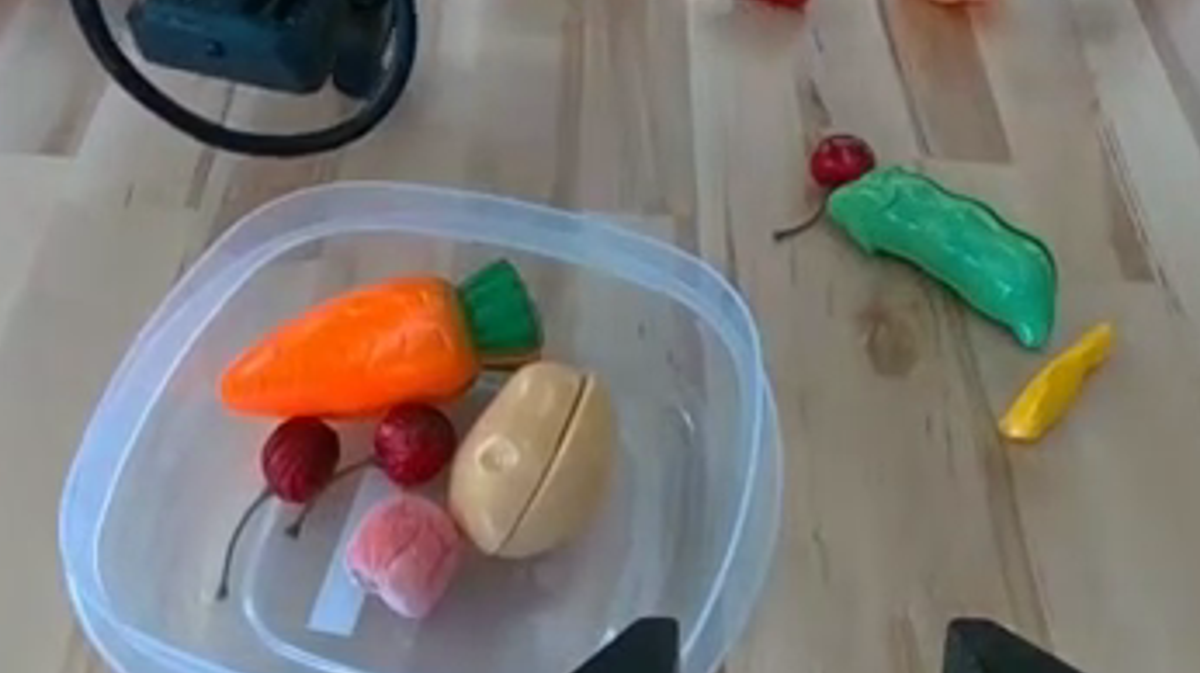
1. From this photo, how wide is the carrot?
3.6 centimetres
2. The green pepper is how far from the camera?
41.3 centimetres
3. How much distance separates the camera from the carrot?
31.8 centimetres
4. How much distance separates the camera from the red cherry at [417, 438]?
31.6 centimetres
